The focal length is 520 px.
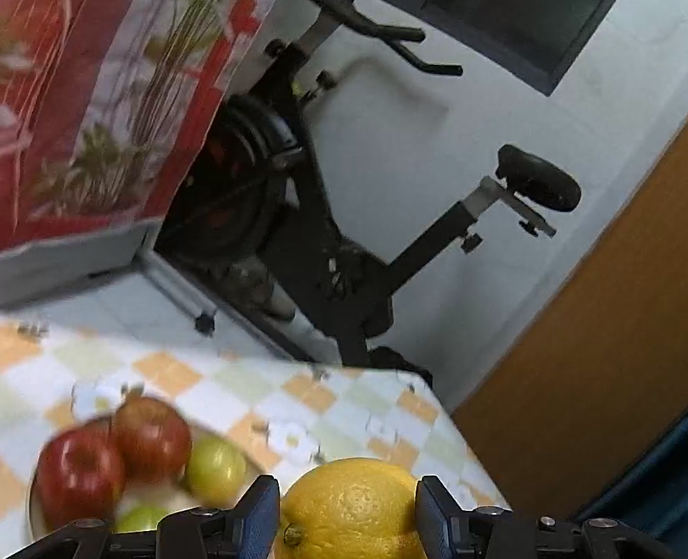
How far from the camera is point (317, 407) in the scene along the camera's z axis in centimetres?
53.7

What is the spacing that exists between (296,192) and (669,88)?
1054 millimetres

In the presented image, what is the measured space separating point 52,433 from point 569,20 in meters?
1.561

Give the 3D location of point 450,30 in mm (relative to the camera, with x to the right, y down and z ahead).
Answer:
(319, -776, 1456)

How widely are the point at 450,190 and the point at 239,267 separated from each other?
2.174 feet

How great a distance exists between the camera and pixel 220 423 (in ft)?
1.463

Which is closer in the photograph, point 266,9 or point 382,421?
point 382,421

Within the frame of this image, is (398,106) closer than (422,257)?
No

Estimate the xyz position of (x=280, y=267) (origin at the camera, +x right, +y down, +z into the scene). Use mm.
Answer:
(-170, -33, 1399)

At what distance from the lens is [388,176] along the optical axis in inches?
58.79

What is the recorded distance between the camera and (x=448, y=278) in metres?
1.490

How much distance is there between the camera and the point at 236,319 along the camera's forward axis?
145.5 cm

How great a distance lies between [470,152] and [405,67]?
1.024 feet

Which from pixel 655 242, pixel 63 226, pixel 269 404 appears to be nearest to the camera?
pixel 269 404

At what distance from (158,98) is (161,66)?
0.079m

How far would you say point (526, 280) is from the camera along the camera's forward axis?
1.404 m

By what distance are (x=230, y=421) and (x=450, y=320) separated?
1.139 metres

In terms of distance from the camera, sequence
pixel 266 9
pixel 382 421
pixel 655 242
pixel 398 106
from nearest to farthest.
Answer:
pixel 382 421
pixel 655 242
pixel 266 9
pixel 398 106

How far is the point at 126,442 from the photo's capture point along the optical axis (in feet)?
1.042

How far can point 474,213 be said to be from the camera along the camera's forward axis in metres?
1.150

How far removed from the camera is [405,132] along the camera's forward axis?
4.768ft

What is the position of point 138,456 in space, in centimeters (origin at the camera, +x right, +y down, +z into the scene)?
(-13.9, 11.5, 31.7)

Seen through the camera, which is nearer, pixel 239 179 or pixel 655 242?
pixel 655 242
